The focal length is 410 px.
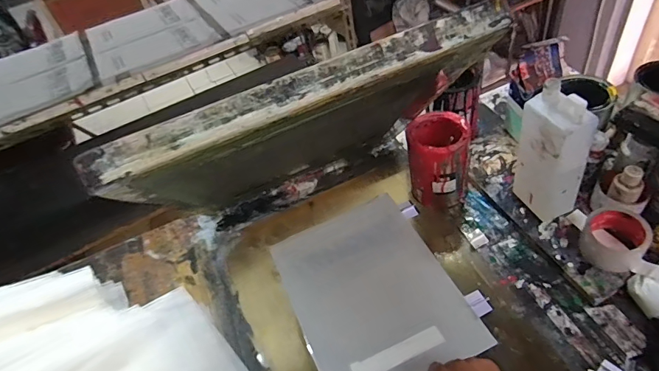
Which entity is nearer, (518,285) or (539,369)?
(539,369)

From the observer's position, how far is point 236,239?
0.824m

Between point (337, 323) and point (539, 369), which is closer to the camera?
point (539, 369)

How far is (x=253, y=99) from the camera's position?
14.26 inches

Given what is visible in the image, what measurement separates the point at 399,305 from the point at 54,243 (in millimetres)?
1774

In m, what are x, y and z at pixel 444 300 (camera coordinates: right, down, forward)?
(0.184, 0.183, 0.629)

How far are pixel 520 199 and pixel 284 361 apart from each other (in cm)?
49.0

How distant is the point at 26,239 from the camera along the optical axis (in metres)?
1.813

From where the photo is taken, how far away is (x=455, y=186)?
730 mm

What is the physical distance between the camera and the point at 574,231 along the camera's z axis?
65.6 centimetres

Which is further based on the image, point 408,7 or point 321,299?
point 408,7

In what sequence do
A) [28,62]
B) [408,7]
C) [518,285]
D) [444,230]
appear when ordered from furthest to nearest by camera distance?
[408,7]
[28,62]
[444,230]
[518,285]

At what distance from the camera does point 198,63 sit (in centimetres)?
132.4

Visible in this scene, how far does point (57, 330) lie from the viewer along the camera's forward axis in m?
0.702

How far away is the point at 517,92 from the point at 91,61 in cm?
127.8

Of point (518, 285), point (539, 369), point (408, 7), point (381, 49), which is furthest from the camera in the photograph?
point (408, 7)

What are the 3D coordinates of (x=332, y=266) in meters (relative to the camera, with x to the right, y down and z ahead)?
(0.009, 0.142, 0.715)

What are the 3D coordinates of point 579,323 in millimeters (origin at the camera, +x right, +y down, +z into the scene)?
(371, 205, 564)

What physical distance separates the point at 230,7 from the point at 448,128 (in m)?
1.150

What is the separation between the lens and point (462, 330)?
591 mm

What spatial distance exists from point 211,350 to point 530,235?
0.551 metres

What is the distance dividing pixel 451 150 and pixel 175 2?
1.416m

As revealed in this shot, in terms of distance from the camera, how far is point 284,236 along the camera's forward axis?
2.643 feet
